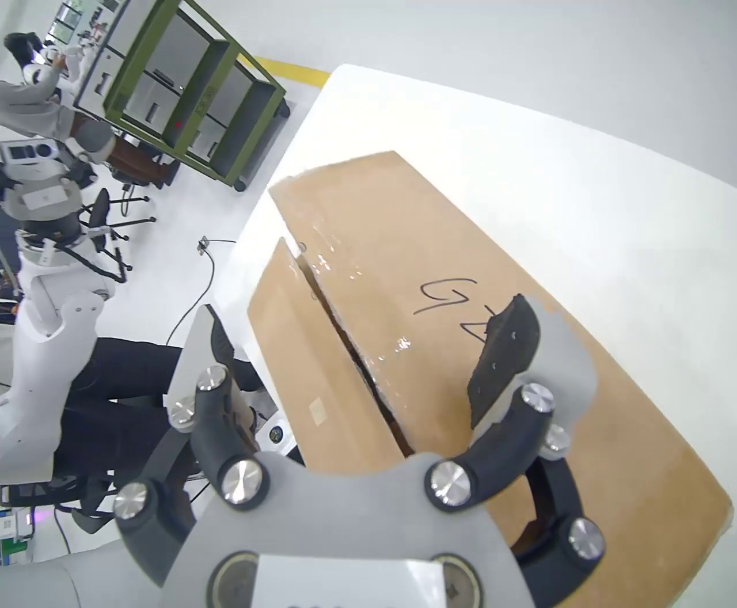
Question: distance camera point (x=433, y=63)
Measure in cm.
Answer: 114.1 cm

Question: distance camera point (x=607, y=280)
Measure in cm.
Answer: 26.2 cm

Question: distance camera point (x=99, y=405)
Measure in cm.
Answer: 66.3 cm

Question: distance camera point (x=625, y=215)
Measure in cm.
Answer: 25.8 cm

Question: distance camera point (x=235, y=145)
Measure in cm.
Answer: 158.5 cm

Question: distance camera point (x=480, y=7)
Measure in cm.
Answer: 105.3 cm

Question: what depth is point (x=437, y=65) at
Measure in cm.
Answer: 112.7 cm

